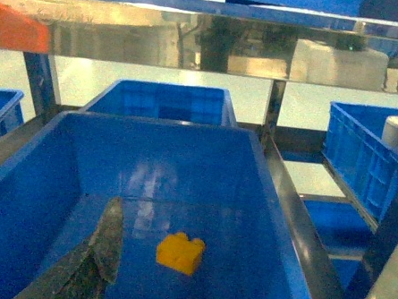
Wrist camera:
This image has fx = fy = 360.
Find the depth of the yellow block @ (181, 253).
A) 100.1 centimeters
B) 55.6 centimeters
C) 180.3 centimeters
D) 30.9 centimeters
B
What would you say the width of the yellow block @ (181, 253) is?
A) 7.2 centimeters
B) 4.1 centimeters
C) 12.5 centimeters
A
